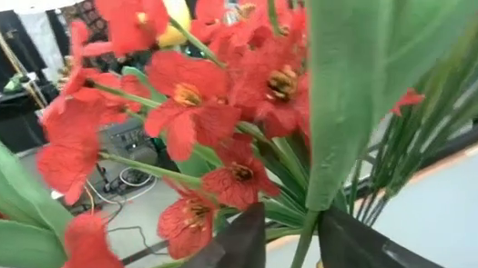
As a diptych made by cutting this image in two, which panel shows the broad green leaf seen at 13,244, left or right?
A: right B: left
B: left
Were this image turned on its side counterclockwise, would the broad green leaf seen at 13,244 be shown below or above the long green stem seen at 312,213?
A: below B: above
A: below
